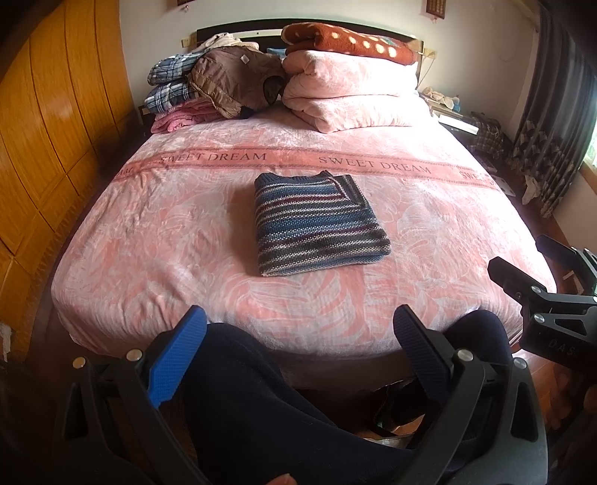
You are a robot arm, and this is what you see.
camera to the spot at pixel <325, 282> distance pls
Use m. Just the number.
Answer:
0.447
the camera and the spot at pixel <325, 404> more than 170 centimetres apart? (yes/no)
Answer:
no
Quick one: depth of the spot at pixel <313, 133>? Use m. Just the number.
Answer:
0.855
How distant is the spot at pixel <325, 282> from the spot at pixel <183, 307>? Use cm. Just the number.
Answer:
28.1
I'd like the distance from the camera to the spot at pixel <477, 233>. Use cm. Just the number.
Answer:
54.7
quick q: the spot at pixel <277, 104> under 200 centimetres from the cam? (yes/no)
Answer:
yes
